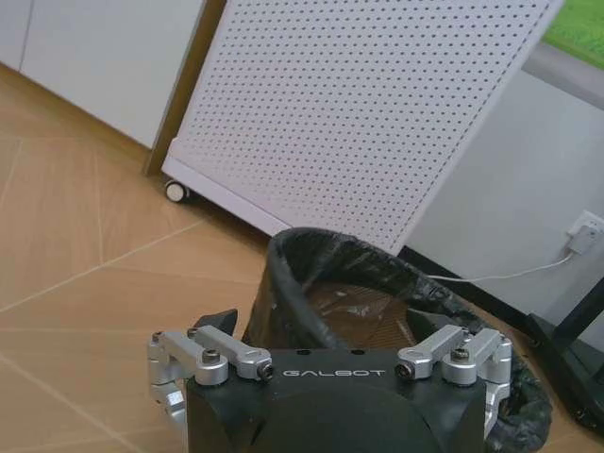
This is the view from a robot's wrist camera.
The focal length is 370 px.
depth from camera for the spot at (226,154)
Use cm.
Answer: 80.4 cm or so.
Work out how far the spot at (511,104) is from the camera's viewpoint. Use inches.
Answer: 43.6 in from the camera.
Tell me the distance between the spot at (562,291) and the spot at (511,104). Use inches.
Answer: Approximately 24.5 in.
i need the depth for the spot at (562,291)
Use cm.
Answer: Looks like 120.0 cm.
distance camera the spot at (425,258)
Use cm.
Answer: Roughly 128.4 cm from the viewpoint.
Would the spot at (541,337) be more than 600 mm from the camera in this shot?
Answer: yes
